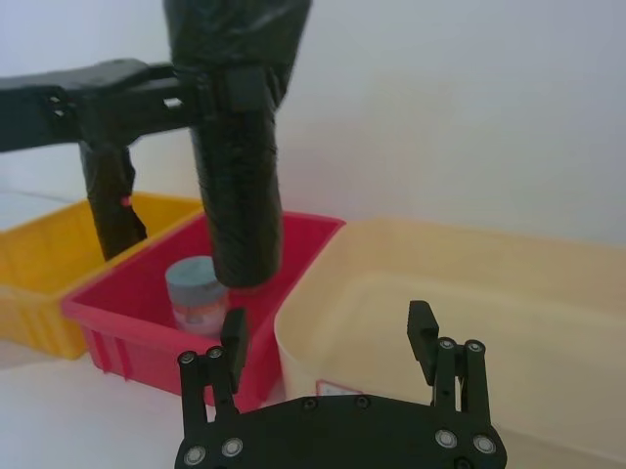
Is the spot located at (241, 156) out past 120 millimetres from the camera? Write 1 for yes and 0 for no. Answer: 1
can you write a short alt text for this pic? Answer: a wrist camera view of an open black gripper in front of yellow, red and cream bins, with another dark arm reaching in.
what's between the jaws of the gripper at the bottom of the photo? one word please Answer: nothing
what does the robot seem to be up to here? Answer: it looks like a dark robot arm is reaching into the red bin near a jar, maybe to pick it up or put it down.
Is the point at (30, 257) in front of the point at (32, 404), as seen from the camera? Write 1 for yes and 0 for no. Answer: 0
